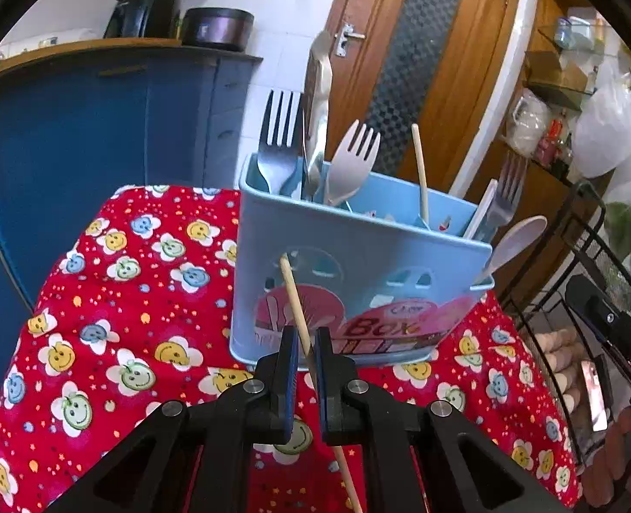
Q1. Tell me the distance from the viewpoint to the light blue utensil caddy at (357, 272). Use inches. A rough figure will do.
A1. 5 in

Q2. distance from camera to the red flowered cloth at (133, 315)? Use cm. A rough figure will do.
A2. 19 cm

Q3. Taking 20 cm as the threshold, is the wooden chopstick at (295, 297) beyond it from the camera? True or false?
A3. false

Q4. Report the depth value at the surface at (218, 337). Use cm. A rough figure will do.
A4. 20 cm

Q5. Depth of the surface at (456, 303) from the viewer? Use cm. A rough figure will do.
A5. 17 cm

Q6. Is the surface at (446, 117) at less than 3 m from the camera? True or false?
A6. true

